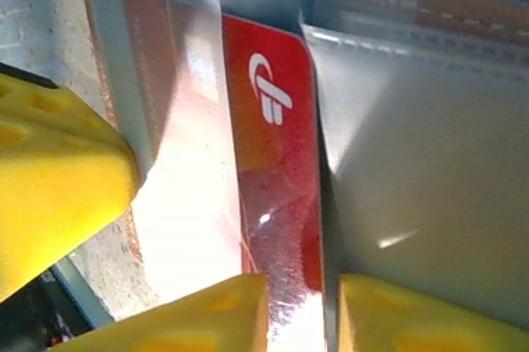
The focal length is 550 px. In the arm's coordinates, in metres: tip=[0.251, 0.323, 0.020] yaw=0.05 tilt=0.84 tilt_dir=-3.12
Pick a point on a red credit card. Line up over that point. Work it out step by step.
Red credit card: pixel (272, 100)
Where the gripper would land: (314, 292)
Gap right in the image ≈ -0.008 m
Gap up in the image ≈ 0.034 m
Image right, in the arm's axes = (cos(yaw), sin(yaw)) = (cos(0.05), sin(0.05)) = (0.999, 0.050)
Image up, in the arm's axes = (-sin(yaw), cos(yaw)) = (-0.050, 0.999)
Move = gap right * image right + gap up * image up = -0.008 * (0.999, 0.050) + 0.034 * (-0.050, 0.999) = (-0.010, 0.034) m
New position = tip + move = (0.251, 0.323) + (-0.010, 0.034) = (0.241, 0.357) m
Distance to move = sqrt((-0.010)^2 + 0.034^2) = 0.035 m
Lined up already (within 0.02 m)? 0.035 >= 0.02, so no
